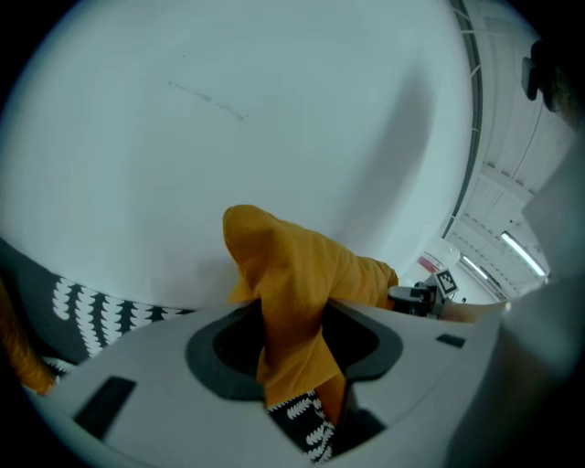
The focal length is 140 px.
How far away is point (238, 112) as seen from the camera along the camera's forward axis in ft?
0.386

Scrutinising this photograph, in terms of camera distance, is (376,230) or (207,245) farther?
(376,230)

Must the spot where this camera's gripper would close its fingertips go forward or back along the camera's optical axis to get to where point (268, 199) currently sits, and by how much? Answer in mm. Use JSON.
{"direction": "forward", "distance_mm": 84}

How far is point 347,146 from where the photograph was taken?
0.200 m

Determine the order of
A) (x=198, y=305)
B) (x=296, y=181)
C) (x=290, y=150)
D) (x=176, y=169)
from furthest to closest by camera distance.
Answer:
(x=198, y=305) > (x=296, y=181) > (x=290, y=150) > (x=176, y=169)

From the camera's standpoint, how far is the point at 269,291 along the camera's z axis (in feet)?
0.259

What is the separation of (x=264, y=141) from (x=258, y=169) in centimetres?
3.6

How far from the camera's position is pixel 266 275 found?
8.5 cm

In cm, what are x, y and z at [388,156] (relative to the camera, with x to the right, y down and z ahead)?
(21.7, -17.4, 25.5)

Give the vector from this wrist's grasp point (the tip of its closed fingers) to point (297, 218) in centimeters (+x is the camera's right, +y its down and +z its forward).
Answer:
(-0.1, -7.7, 12.6)

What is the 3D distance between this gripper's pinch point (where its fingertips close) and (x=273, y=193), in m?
0.142

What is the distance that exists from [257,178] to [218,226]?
0.085 metres

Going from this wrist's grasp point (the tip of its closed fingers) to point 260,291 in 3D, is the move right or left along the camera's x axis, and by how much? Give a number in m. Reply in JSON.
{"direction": "left", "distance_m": 0.029}

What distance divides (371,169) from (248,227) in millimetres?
287

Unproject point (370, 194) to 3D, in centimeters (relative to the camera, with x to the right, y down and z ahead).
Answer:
(18.1, -9.1, 29.4)

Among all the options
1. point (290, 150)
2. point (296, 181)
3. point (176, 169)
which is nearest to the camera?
point (176, 169)

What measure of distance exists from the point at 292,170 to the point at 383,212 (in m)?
0.329

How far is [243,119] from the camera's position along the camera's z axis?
124mm

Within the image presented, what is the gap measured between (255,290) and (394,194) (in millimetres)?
440

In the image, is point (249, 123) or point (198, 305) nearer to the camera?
point (249, 123)

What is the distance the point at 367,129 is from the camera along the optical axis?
196mm

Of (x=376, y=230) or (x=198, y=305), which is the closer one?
(x=198, y=305)

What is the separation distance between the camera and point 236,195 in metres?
0.169

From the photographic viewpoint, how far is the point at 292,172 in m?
0.187

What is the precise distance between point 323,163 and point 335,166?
0.092 feet

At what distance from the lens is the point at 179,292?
0.205 meters

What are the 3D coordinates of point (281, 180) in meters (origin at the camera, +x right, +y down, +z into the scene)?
(-0.018, -0.074, 0.186)
